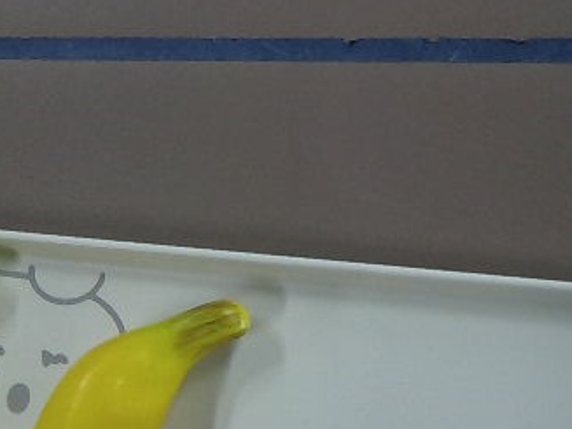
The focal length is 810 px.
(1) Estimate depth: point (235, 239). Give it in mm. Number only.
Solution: 311
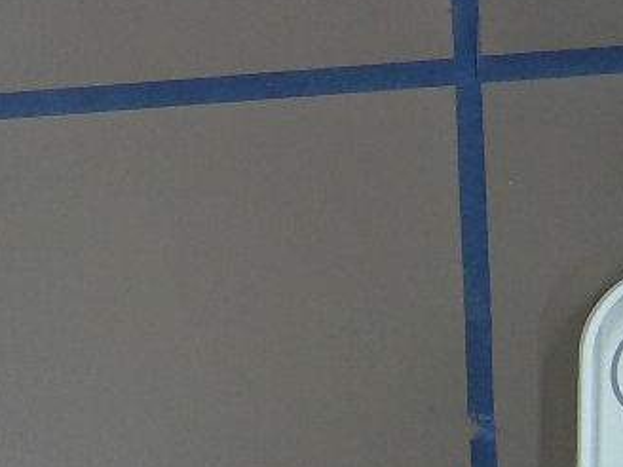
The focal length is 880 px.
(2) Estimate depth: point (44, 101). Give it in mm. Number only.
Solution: 332
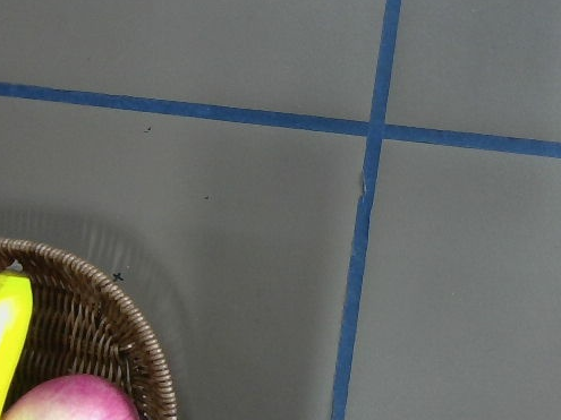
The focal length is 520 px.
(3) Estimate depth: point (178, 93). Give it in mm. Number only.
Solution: 373
